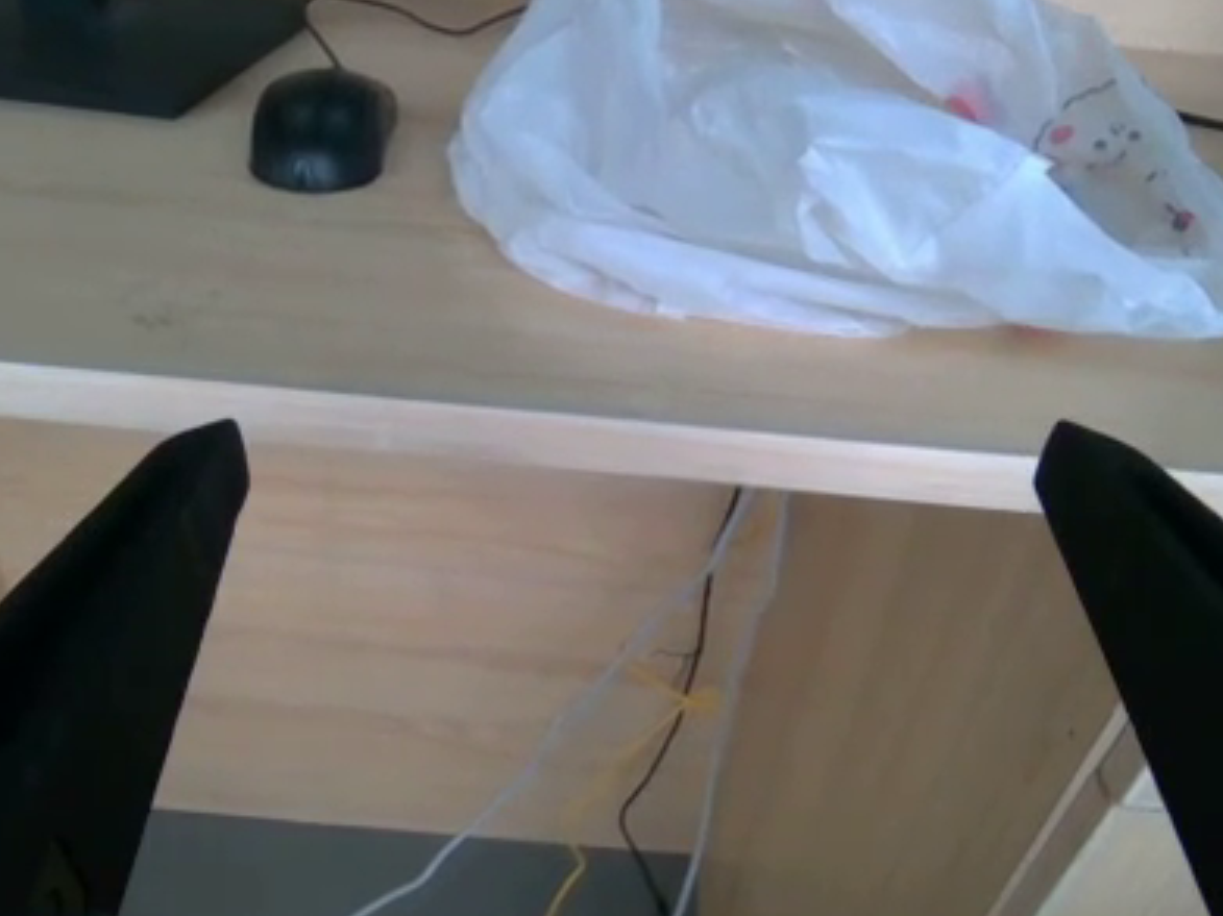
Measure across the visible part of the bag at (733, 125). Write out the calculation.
Actual size ≈ 26.4 cm
Edges: (458, 125), (1183, 125)
Apparent size = 1183 − 458 = 725 px
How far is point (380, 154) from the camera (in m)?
0.386
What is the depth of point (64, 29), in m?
0.468
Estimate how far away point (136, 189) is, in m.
0.363
